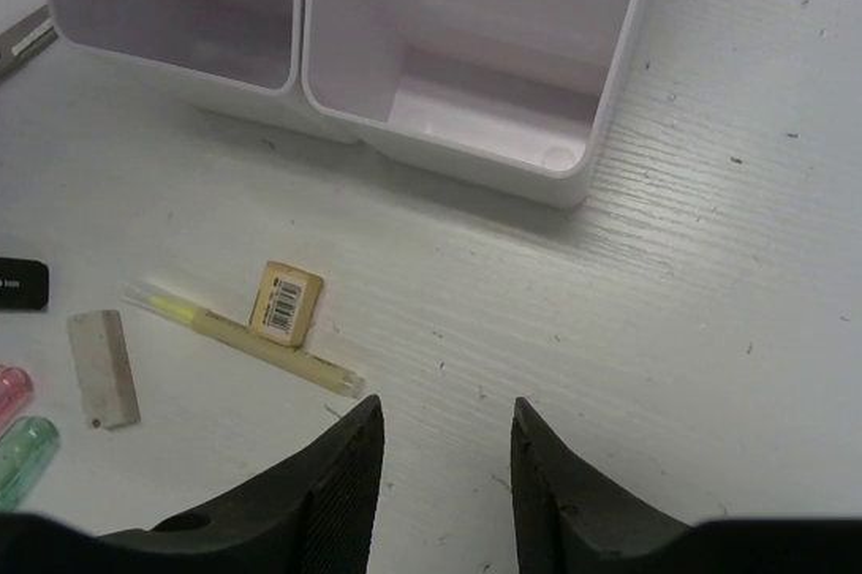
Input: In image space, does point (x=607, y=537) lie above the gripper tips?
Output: no
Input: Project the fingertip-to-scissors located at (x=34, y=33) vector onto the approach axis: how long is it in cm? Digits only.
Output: 22
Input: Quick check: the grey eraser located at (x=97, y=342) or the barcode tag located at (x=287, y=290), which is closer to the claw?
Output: barcode tag
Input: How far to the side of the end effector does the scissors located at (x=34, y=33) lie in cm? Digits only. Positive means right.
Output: -20
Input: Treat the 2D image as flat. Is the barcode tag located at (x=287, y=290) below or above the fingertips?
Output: above
